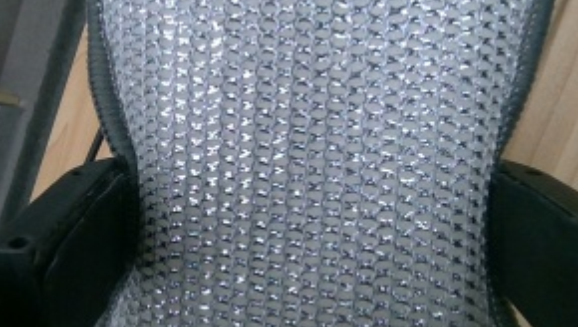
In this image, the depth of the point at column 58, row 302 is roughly 2.5 inches.
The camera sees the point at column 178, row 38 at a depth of 3.1 inches.
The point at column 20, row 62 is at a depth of 44.3 inches.
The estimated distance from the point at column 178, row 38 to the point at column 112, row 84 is 0.6 inches.
